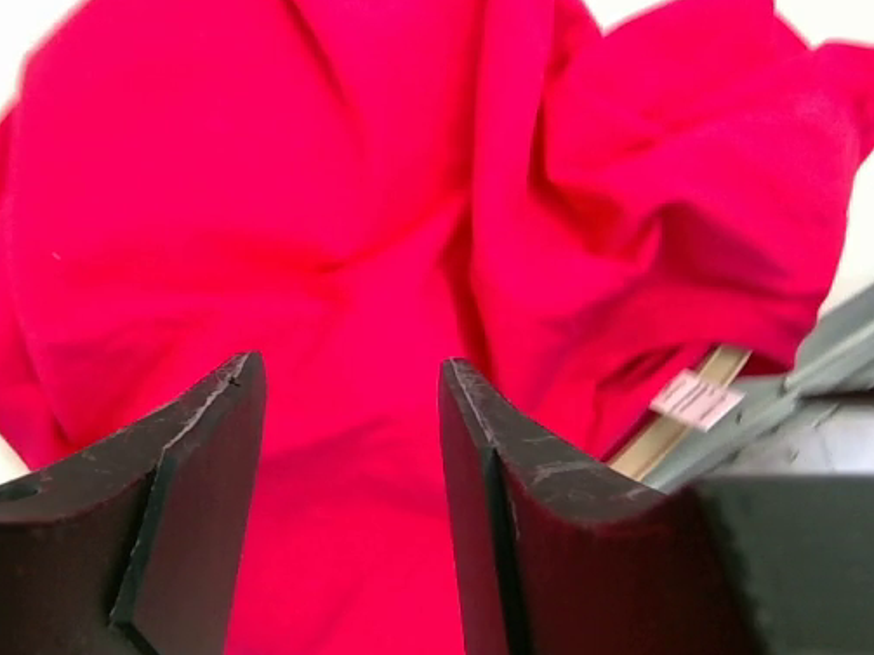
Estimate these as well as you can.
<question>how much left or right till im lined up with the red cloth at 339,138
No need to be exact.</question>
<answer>1 cm to the left.</answer>
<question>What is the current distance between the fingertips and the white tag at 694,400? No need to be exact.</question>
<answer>24 cm.</answer>
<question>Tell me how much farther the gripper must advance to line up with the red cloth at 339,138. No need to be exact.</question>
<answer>16 cm.</answer>
